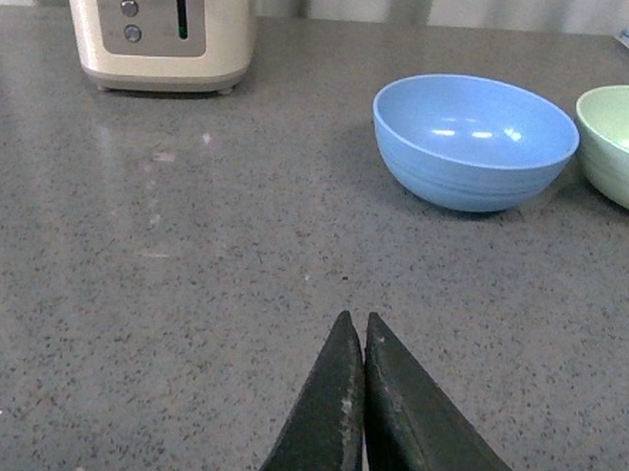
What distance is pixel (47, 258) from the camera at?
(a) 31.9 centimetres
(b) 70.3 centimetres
(a)
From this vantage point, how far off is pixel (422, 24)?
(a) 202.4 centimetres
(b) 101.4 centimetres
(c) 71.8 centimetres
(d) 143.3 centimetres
(c)
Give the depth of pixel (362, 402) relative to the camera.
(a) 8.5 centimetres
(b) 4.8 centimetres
(a)
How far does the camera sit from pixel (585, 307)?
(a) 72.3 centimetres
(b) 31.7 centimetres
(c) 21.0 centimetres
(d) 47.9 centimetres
(b)
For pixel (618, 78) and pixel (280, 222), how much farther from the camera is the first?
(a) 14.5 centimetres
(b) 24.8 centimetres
(b)
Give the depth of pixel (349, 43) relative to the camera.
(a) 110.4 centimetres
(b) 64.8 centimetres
(b)
